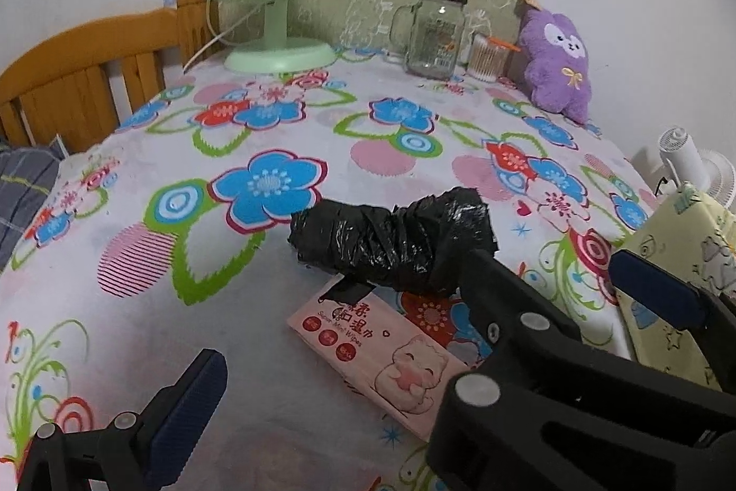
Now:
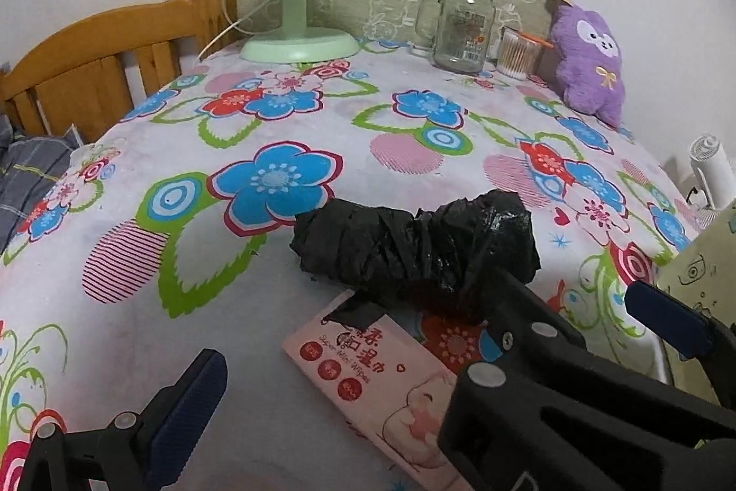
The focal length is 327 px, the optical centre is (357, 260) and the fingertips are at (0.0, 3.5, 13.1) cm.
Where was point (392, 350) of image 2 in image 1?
[378, 320]
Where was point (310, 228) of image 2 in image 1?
[304, 225]
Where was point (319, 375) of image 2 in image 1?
[320, 342]
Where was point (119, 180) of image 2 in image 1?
[123, 188]
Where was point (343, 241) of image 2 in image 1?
[333, 235]
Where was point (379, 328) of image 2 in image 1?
[366, 303]
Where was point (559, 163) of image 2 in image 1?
[523, 160]
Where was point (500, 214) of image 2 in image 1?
[461, 206]
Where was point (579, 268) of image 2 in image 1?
[539, 252]
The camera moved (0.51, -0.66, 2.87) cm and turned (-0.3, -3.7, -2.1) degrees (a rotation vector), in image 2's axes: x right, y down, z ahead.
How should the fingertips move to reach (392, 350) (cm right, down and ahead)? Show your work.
Same point in image 1: (378, 320)
Lens distortion: too large to triangulate
Estimated depth ≈ 11.9 cm
Right of the camera = (x − centre x) × depth ÷ focal length = (392 − 357) × 11.9 ÷ 327 = 1.3 cm
Down from the camera = (y − centre y) × depth ÷ focal length = (350 − 260) × 11.9 ÷ 327 = 3.3 cm
Offset = (right, down, depth) − fingertips = (1.3, 3.3, 11.9) − (0.0, 3.5, 13.1) = (1.3, -0.2, -1.2) cm
If I closed now, would that point be between the fingertips? yes
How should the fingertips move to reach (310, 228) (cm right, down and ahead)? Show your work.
Same point in image 1: (304, 225)
Lens distortion: small
With the camera's turn undone = (304, 225) rotated by (0.3, 3.7, 2.1) degrees = (327, 222)
Disparity in x = 327 − 310 = 17 px
Pixels from centre = 327 − 357 = -30 px
Depth = (focal length × move right − pixels from centre × move ahead) ÷ disparity = (327 × 0.51 − (-30) × 2.87) ÷ 17 = (166.77 − (-86.1)) ÷ 17 = 252.87 ÷ 17 = 14.9 cm
Right of the camera = (x − centre x) × depth ÷ focal length = (310 − 357) × 14.9 ÷ 327 = -2.1 cm
Down from the camera = (y − centre y) × depth ÷ focal length = (228 − 260) × 14.9 ÷ 327 = -1.5 cm
Offset = (right, down, depth) − fingertips = (-2.1, -1.5, 14.9) − (0.0, 3.5, 13.1) = (-2.1, -5.0, 1.8) cm
If I closed now, would that point be between the fingertips? no
